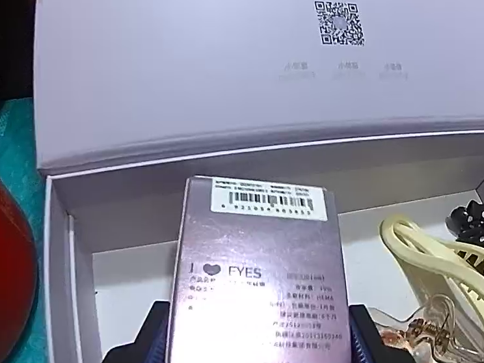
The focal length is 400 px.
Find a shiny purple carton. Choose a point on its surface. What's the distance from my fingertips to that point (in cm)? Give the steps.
Where the fingertips would meet: pixel (254, 312), depth ≈ 13.1 cm
Shiny purple carton: pixel (258, 348), depth ≈ 9.8 cm
Forward = object depth - fingertip depth = 9.8 - 13.1 = -3.3 cm
Right of the fingertips ≈ 0.1 cm
Down from the fingertips ≈ 0.1 cm
Total distance = √(forward² + right² + down²) = √((-3.3)² + 0.1² + 0.1²) = 3.3 cm
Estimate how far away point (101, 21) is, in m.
0.117
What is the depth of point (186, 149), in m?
0.125
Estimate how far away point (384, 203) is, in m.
0.191
